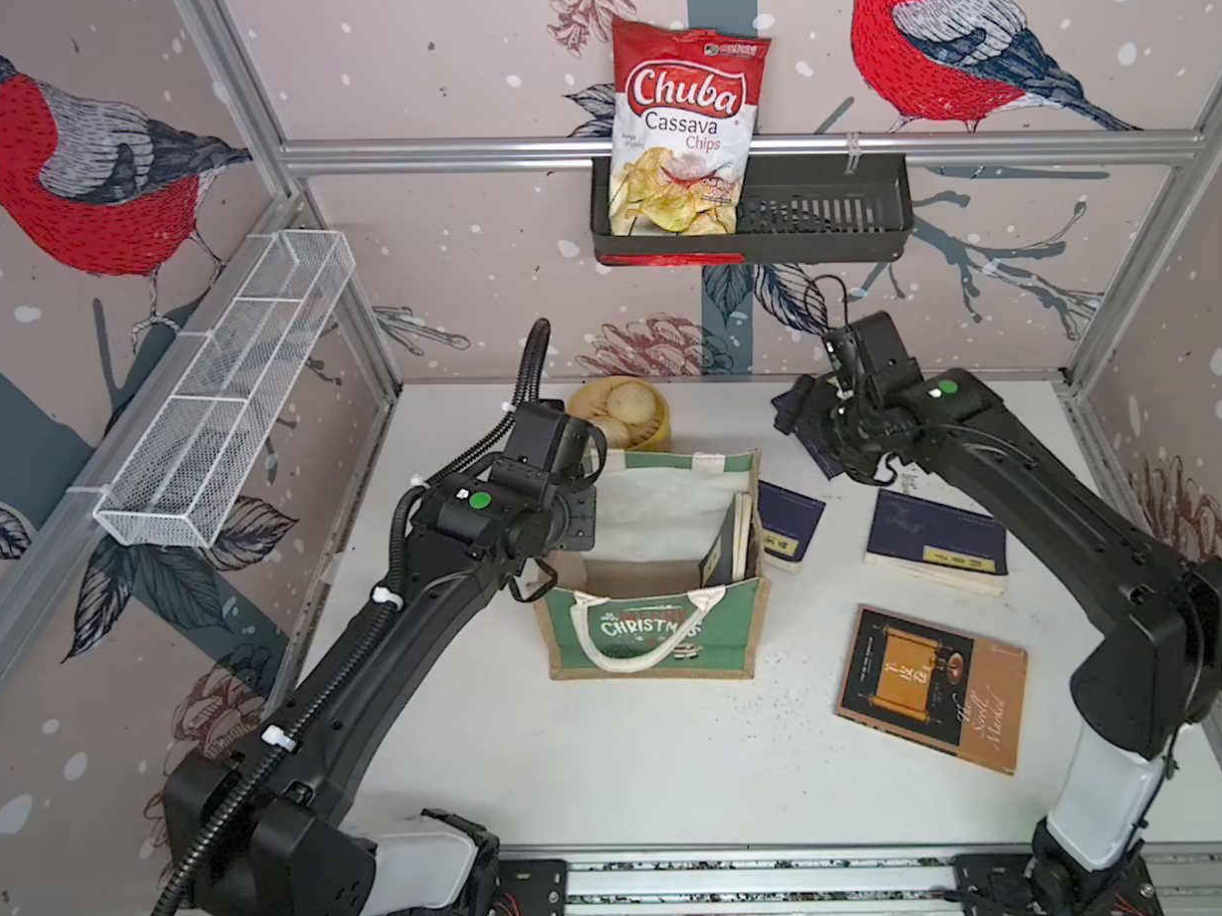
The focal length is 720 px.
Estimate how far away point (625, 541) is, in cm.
96.7
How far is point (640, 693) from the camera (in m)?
0.895
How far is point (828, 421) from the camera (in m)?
0.746
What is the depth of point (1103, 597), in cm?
48.7
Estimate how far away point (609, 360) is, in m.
1.255
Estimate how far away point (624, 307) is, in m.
1.179
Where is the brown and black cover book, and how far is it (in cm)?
(927, 683), 87.8 cm
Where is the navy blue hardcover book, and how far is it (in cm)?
(893, 533), 102.8 cm
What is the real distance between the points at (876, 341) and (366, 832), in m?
0.557
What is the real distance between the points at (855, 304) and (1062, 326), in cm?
35.6
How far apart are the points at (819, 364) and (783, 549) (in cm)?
39.1
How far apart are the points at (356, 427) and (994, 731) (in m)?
1.039
